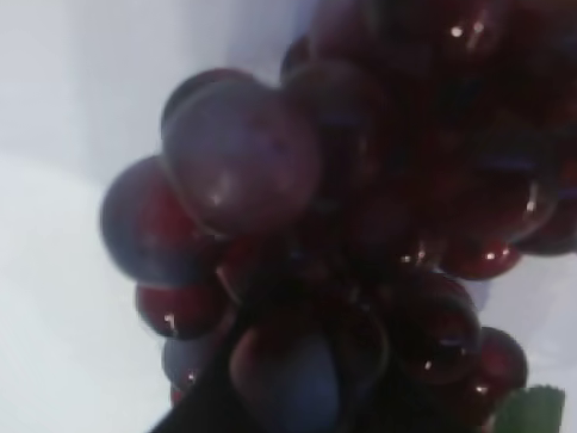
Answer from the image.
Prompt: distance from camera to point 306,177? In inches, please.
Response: I'd estimate 2.6 inches.

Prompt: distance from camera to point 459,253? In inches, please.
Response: I'd estimate 3.5 inches.

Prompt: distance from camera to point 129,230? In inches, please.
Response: I'd estimate 2.8 inches.

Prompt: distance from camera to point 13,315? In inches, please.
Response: I'd estimate 5.8 inches.

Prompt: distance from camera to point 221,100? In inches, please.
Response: I'd estimate 2.5 inches.

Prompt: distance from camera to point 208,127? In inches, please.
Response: I'd estimate 2.5 inches.

